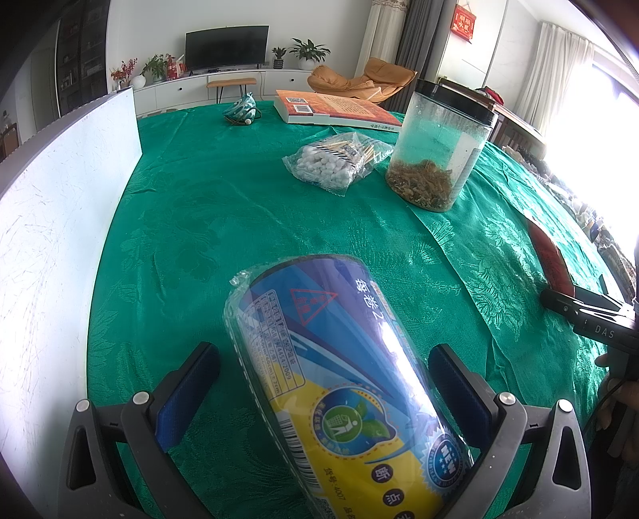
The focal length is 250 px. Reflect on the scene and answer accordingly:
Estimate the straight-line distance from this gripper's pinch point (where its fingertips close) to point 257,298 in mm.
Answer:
56

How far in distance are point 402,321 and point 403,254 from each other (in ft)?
0.19

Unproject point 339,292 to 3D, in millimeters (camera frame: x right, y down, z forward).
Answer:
(6, 6, 85)

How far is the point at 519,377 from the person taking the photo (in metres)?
0.12

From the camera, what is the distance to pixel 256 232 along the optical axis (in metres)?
0.17

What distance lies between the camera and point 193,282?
13.6 centimetres

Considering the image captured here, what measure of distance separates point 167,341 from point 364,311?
10.4 centimetres

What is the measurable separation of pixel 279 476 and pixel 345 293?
0.09 m

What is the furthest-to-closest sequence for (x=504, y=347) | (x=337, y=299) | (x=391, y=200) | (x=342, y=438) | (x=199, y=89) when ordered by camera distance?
(x=199, y=89), (x=391, y=200), (x=504, y=347), (x=337, y=299), (x=342, y=438)

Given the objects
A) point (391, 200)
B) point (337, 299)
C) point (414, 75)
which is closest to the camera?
point (337, 299)

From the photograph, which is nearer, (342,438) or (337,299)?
(342,438)

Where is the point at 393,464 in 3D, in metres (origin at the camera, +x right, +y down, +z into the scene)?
(0.020, 0.054, 0.053)

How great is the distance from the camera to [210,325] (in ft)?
0.40

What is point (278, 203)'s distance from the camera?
0.634 feet

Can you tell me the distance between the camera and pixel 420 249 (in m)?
0.18

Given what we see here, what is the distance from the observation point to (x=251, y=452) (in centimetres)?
8.6

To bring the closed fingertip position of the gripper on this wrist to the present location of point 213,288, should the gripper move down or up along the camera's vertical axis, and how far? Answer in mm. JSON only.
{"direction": "up", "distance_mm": 27}

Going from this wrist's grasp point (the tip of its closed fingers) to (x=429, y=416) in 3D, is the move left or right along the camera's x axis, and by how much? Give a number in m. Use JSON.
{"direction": "right", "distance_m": 0.035}

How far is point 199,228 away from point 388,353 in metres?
0.15

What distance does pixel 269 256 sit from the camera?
158mm

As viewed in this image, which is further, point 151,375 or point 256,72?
point 256,72

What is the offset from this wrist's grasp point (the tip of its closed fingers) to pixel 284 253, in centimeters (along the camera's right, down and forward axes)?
(-2.4, -4.9, 3.1)

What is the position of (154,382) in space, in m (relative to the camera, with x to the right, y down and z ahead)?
(-0.085, 0.054, 0.096)

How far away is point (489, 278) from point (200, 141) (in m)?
0.36

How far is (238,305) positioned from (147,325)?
0.239ft

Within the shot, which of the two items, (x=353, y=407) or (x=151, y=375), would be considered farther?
(x=151, y=375)

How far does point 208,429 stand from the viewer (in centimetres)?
8.9
